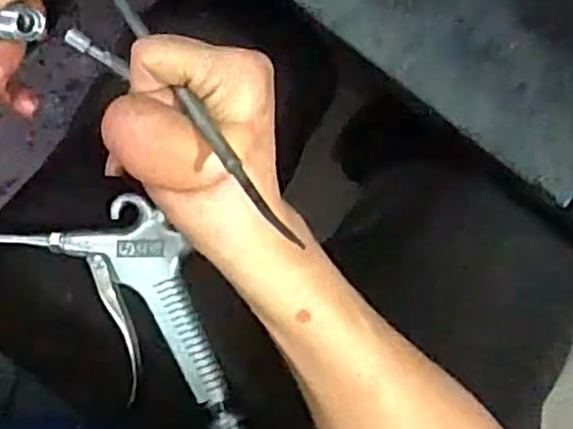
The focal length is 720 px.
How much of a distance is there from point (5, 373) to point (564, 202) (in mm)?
295

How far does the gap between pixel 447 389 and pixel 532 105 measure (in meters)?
0.133

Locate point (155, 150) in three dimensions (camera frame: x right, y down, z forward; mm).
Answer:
(-51, -24, 271)

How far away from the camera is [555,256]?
355 mm

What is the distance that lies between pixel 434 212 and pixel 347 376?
93 millimetres

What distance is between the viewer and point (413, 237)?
372 mm

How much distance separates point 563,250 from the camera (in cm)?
35.4

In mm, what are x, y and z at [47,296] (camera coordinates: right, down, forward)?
(-137, 47, 406)

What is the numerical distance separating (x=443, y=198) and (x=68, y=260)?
8.32 inches

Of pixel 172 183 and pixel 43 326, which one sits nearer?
pixel 172 183

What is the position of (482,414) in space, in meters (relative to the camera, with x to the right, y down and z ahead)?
(0.088, 0.090, 0.349)

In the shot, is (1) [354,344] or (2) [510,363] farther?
(2) [510,363]

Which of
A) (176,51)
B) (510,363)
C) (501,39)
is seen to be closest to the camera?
(176,51)

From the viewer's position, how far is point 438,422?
333 millimetres

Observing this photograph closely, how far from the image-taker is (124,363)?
1.311 ft

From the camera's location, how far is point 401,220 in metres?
0.381

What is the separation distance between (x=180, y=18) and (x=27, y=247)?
19.3cm

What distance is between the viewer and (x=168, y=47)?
0.277 metres

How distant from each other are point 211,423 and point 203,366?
0.099 ft

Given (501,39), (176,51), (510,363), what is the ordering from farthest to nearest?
(510,363), (501,39), (176,51)

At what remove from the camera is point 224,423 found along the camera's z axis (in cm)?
39.5

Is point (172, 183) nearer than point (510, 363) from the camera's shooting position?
Yes

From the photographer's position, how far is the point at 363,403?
0.325 metres
